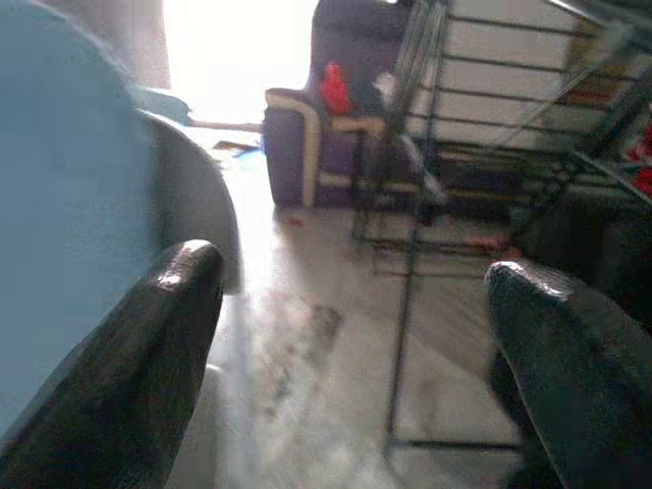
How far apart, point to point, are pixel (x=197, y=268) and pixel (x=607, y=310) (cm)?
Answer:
7.6 cm
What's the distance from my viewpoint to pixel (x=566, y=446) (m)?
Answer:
0.072 m
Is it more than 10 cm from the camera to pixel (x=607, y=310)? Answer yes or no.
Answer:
no
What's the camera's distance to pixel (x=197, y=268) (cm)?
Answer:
8.6 cm
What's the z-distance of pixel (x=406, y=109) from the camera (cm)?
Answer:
100.4 cm
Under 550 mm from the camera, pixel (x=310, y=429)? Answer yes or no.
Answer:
no
